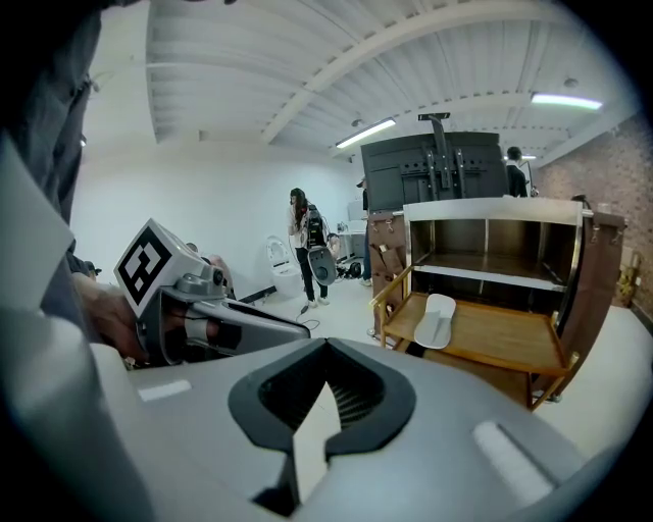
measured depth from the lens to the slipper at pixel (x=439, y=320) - 0.41 m
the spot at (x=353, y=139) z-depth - 2.25 m
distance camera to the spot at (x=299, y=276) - 2.39 m
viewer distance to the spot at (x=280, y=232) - 2.69 m
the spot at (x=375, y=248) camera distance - 0.85 m
